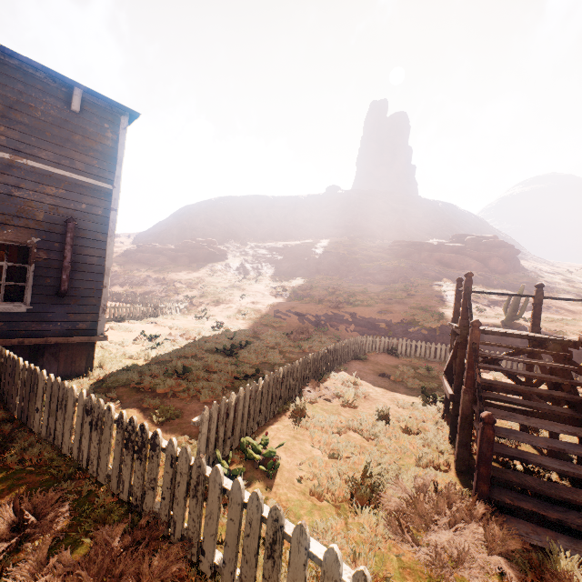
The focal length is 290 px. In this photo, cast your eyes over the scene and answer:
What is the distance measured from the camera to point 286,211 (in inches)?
2704

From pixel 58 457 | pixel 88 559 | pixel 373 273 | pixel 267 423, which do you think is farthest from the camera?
pixel 373 273

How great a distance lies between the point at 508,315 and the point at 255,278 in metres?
29.8

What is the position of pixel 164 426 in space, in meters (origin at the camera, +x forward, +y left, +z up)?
(5.66, 2.47, -2.63)

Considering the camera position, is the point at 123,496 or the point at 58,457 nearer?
the point at 123,496

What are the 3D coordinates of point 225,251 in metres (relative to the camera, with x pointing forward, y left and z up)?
(48.50, 10.84, 6.59)

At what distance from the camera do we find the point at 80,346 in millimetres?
7645

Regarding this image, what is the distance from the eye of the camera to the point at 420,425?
21.5 ft

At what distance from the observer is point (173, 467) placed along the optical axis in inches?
124

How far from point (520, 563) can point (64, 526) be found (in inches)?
191

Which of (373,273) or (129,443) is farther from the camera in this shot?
(373,273)

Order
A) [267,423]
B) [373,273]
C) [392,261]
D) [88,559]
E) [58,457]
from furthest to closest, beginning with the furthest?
1. [392,261]
2. [373,273]
3. [267,423]
4. [58,457]
5. [88,559]

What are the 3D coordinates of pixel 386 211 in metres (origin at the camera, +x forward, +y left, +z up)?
(67.62, -22.30, 18.49)

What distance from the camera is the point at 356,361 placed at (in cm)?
1320

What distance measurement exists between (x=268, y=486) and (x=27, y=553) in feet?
8.68

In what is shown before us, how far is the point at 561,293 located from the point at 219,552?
4250 cm

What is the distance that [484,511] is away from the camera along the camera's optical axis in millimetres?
3357

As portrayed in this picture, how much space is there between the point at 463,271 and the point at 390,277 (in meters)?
10.5

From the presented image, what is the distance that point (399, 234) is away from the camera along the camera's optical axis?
6069cm

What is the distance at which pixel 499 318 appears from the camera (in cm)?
1981

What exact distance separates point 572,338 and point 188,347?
1144 cm

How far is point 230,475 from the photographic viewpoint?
4301mm

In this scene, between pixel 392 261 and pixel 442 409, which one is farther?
pixel 392 261
